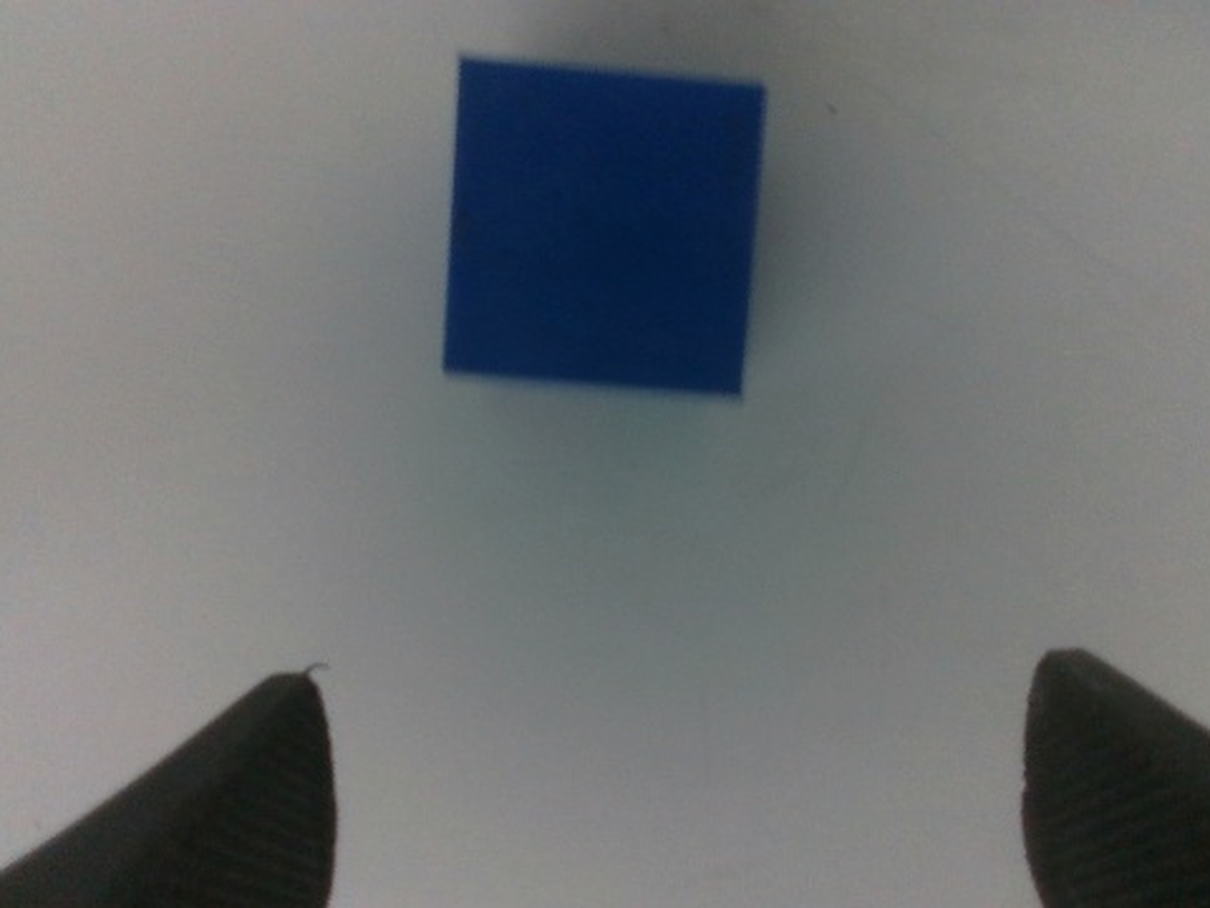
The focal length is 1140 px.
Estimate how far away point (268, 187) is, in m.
0.230
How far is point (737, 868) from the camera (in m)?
0.248
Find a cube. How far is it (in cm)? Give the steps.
Location: (608, 223)
Opposite edges: (587, 385), (614, 71)
Size in the image = √((614 − 587)² + (385 − 71)²) = 315 px
Physical size ≈ 4.9 cm
Distance from the camera = focal length × physical size / size in the image = 1140 × 4.9 / 315 = 17.7 cm
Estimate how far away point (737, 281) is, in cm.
17.9
